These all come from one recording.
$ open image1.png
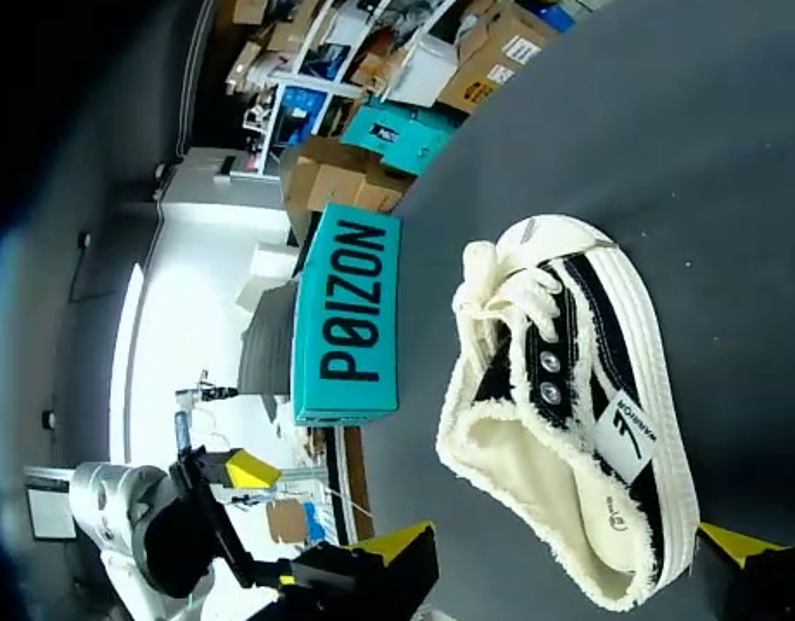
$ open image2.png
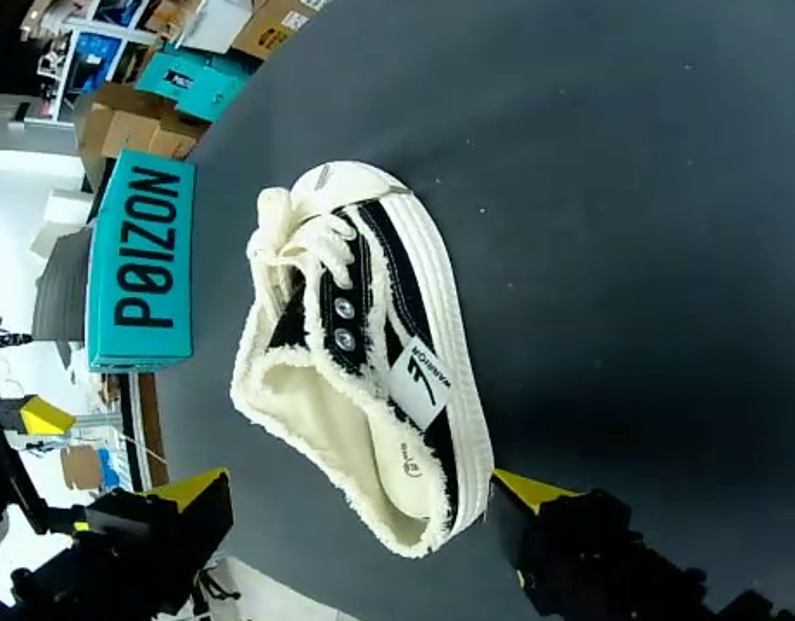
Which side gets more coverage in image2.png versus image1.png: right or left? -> right
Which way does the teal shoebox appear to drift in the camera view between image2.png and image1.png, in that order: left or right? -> right
